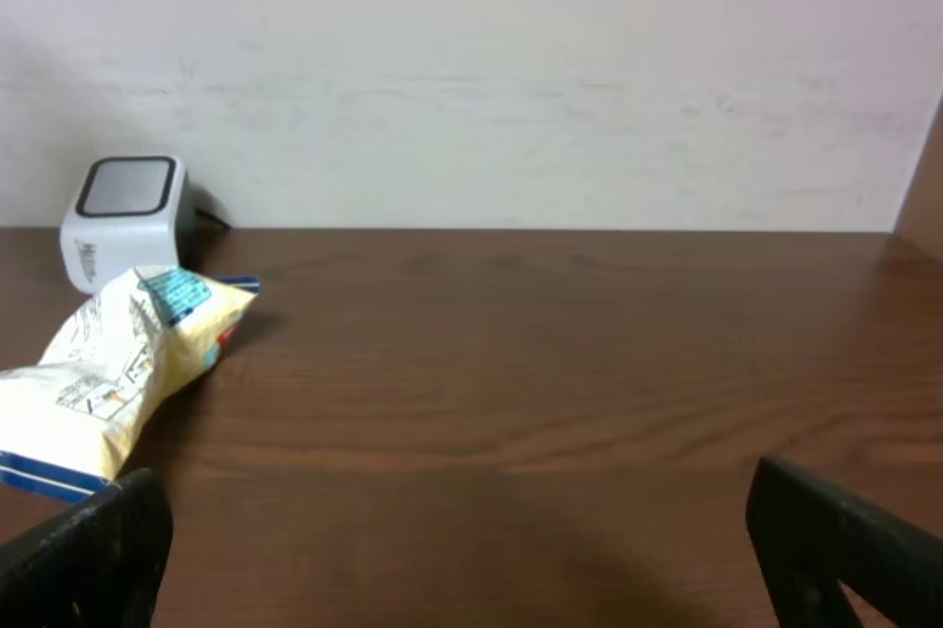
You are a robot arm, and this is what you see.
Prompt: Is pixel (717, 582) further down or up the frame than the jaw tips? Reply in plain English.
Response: Pixel (717, 582) is further down in the frame.

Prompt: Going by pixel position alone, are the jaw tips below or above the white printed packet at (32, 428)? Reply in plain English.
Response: The jaw tips appear below the white printed packet at (32, 428) in the frame.

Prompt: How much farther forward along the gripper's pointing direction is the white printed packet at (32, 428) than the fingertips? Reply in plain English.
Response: The forward distance from the fingertips along the tool axis to the white printed packet at (32, 428) is 14.4 cm.

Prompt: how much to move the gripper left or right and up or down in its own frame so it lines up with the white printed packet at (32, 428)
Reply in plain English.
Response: To line the gripper up with the white printed packet at (32, 428) in its own frame, it should move 19.7 cm left and 8.8 cm down.

